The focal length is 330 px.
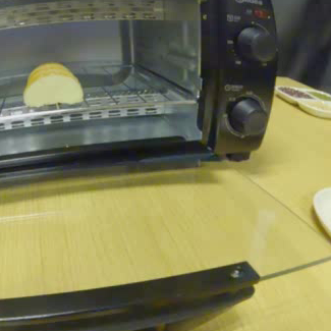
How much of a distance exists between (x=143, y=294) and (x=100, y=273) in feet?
0.23

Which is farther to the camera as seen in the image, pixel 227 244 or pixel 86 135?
pixel 86 135

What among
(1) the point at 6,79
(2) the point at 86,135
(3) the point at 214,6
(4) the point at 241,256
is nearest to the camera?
(4) the point at 241,256

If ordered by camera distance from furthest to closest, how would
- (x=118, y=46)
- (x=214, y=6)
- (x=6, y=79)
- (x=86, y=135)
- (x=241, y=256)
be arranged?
(x=118, y=46) > (x=6, y=79) > (x=86, y=135) > (x=214, y=6) > (x=241, y=256)

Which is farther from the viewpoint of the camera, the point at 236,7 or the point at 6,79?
the point at 6,79

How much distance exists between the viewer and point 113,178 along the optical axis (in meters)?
0.30

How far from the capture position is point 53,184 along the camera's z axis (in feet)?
0.95

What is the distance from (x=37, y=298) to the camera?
0.416 ft

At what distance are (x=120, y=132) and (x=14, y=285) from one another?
0.18 meters

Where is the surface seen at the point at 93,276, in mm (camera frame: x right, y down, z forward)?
(-43, 79, 194)

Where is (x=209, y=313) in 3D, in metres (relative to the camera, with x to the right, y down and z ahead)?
(0.026, 0.081, 0.150)

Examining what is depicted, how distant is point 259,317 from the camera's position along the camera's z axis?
0.577 feet

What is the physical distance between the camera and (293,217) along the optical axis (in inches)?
10.78

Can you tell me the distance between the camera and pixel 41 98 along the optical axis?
0.26 m

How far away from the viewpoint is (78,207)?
0.853ft

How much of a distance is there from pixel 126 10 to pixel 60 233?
0.24 metres

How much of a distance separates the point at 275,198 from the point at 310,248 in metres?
0.08

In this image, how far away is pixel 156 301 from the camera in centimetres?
13.6

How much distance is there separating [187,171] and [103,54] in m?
0.24

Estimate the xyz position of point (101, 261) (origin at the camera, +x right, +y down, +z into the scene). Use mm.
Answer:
(-41, 72, 206)

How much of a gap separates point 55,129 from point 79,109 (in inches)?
1.46

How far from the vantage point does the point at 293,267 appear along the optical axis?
21.7 centimetres

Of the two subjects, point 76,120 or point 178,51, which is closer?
point 76,120
